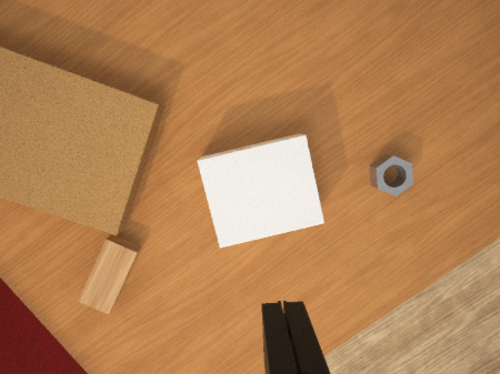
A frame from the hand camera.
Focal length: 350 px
1. How far left/right, up/down and in/out from the fingertips is the box at (41, 135), in cm? Number only. Use signs: + is left and up and forward.
20.9, 6.5, 24.0
2. Figure out the three-component gripper-frame offset to the nut. [cm] Number only. Positive means left and up and forward.
-16.1, 2.1, 26.8
3. Give the end-effector-frame move to the spot at pixel (41, 168), all three parts. [cm] Number only. Count left and up and forward as positive.
21.2, 3.3, 24.1
4. Determine whether the block at (109, 273) is within 80 centimeters of the end-effector fingertips.
yes
5. What is the projected distance from the fingertips to the box at (261, 190) along the approach direction, in cm? Number only.
23.6
6. up or down, end-effector frame, gripper line to the box at (261, 190), how far
[cm] Number only. Positive means up.
1.1
